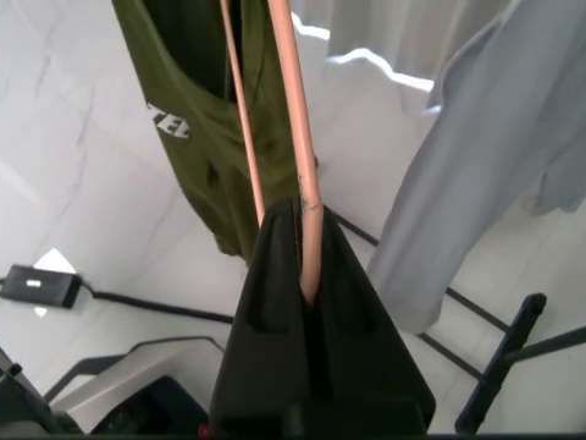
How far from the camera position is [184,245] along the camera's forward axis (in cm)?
116.4

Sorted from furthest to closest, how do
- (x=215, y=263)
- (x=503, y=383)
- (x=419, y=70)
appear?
(x=419, y=70)
(x=215, y=263)
(x=503, y=383)

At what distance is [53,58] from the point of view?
1.58m

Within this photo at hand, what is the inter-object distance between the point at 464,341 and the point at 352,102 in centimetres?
85.3

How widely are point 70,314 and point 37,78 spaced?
1.05 meters

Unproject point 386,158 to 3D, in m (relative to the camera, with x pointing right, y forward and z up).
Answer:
(0.298, 1.293, 0.199)

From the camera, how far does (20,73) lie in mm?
1536

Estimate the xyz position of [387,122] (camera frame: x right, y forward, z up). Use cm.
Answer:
(31.9, 136.2, 33.0)

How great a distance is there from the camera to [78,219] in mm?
1206

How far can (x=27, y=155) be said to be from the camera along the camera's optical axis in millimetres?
1331

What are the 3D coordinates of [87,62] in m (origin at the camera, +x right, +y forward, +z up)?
(-0.850, 1.561, 0.650)

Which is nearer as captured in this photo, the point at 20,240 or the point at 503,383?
the point at 503,383

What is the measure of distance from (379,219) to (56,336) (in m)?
0.97

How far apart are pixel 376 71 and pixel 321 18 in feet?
0.97

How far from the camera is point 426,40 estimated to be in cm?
128.8

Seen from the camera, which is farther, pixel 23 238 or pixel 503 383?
pixel 23 238

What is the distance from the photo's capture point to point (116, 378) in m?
0.75

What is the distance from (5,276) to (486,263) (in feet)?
4.55

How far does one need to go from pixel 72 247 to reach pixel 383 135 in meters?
1.06

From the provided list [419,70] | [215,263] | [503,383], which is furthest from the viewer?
[419,70]

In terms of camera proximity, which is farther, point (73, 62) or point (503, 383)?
point (73, 62)

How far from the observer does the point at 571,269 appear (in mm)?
1101

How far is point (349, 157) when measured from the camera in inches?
51.25
